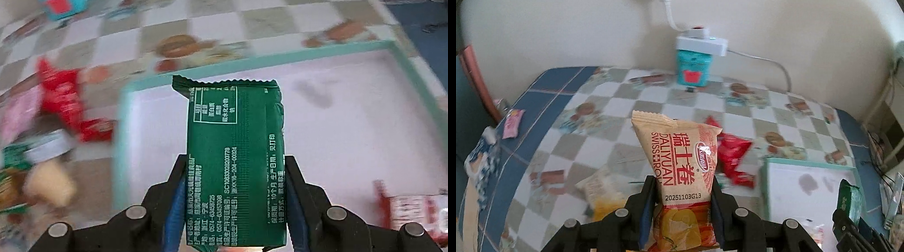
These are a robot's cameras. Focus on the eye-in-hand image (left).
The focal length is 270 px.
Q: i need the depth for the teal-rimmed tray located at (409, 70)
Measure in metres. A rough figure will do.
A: The camera is 0.25 metres from the teal-rimmed tray located at (409, 70).
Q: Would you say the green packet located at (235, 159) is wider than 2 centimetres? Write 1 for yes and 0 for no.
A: 1
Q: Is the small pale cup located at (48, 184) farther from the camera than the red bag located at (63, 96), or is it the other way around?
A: The red bag is further.
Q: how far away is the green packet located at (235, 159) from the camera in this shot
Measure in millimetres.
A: 106 millimetres from the camera.
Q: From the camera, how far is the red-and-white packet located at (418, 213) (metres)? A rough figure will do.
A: The depth is 0.15 metres.
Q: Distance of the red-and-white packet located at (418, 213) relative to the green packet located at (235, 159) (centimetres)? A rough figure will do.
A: Roughly 16 centimetres in a straight line.
